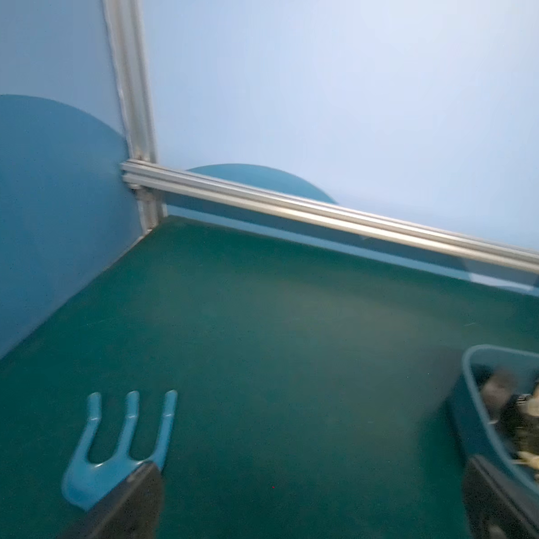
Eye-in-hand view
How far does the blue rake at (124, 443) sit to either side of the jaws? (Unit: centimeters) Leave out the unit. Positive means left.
16.0

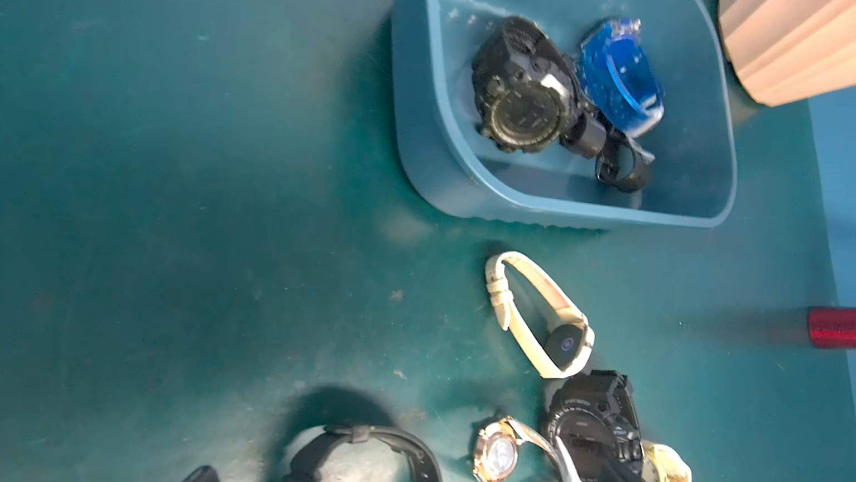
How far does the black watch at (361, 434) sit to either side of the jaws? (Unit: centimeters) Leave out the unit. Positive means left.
2.1

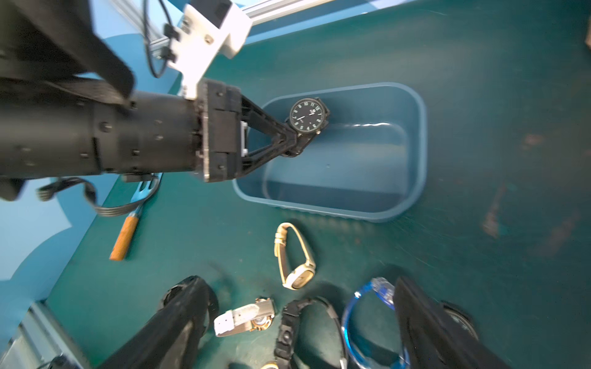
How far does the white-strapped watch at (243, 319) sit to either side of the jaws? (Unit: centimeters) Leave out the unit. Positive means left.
5.7

